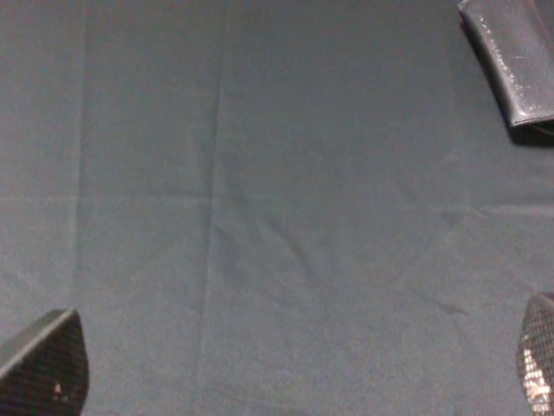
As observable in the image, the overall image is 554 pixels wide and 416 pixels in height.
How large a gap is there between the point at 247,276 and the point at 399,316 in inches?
4.33

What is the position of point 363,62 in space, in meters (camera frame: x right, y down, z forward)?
(0.083, -0.136, 0.507)

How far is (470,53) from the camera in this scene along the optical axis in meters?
0.524

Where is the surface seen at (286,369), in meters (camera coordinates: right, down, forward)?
(0.006, 0.107, 0.343)

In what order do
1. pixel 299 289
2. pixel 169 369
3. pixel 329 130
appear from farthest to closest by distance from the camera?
pixel 329 130, pixel 299 289, pixel 169 369

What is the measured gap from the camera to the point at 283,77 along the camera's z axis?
488 millimetres

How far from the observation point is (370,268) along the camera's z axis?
0.387 metres

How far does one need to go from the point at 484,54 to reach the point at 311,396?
366 mm

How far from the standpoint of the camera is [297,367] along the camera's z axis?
0.344 metres

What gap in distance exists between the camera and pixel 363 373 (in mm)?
345

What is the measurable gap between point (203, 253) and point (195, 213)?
35 mm

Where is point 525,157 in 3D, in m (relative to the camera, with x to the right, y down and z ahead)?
(0.214, -0.041, 0.455)

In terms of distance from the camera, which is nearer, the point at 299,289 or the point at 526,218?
the point at 299,289

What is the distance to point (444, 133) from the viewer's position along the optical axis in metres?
0.464

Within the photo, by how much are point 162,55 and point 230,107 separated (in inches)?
3.54

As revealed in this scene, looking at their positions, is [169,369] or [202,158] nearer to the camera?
[169,369]

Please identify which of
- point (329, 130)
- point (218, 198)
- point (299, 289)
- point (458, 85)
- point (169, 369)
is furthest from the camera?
point (458, 85)

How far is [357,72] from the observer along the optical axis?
1.636 feet

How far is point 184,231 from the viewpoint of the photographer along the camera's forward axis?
1.287 feet

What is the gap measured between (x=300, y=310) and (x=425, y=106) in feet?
0.761

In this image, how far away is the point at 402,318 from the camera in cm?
36.8

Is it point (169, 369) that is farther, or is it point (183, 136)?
point (183, 136)

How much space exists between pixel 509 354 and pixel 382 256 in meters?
0.106
